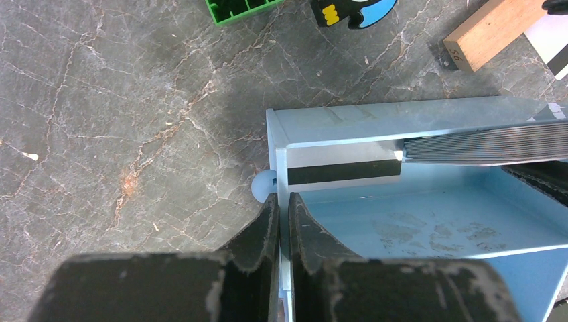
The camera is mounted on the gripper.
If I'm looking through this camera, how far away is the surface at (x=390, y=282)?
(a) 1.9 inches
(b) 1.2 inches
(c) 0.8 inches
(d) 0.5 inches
b
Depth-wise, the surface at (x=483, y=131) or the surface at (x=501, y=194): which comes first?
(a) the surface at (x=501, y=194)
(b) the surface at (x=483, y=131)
b
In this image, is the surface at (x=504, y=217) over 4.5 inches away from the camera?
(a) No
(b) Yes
b
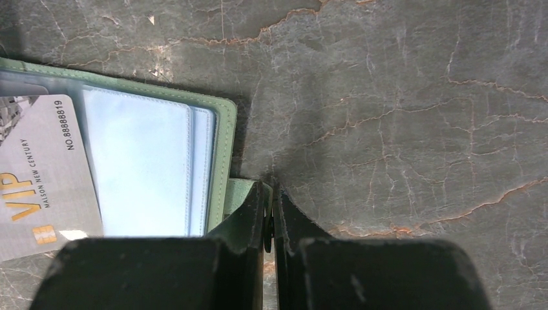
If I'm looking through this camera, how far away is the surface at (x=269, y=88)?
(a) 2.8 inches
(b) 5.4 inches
b
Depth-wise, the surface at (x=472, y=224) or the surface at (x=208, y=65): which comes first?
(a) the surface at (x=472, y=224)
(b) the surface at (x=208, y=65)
b
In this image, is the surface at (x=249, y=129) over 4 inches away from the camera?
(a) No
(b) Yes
b
